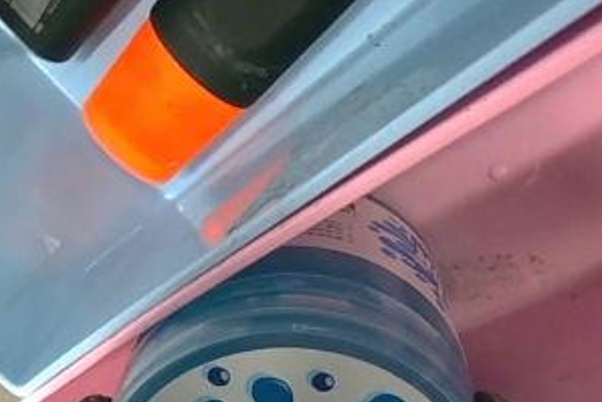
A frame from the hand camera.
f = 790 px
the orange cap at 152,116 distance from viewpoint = 16.7 centimeters
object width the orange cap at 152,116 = 2.5 centimeters
